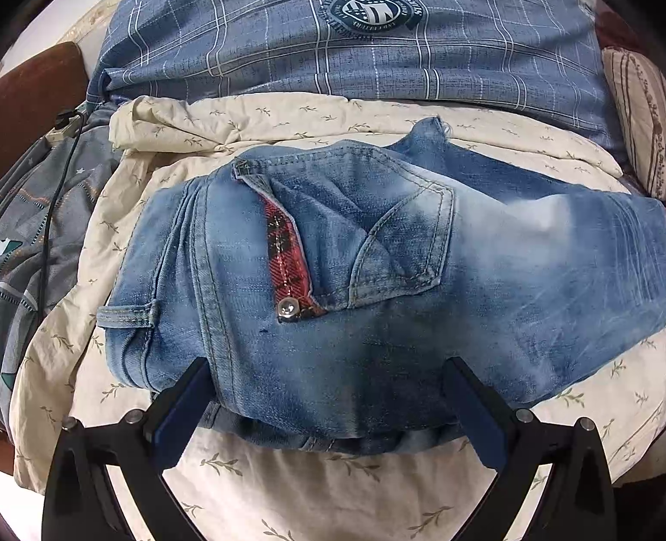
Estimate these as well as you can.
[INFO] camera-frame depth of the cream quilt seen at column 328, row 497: 9 centimeters
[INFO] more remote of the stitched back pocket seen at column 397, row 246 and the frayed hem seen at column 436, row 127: The frayed hem
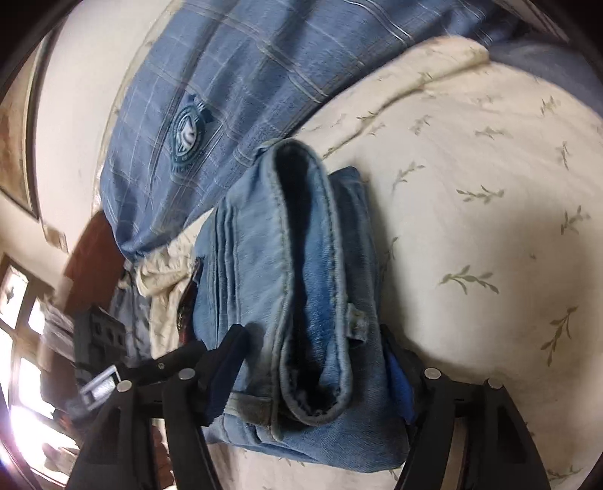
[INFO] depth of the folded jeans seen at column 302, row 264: 11 centimeters
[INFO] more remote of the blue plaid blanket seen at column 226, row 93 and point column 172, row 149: Point column 172, row 149
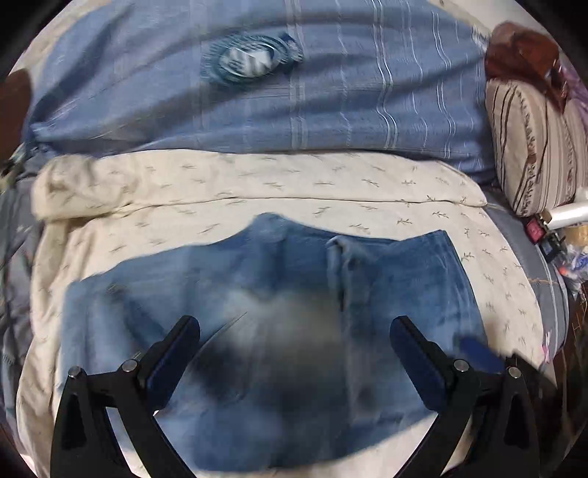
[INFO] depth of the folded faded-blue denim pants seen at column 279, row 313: 18 centimeters
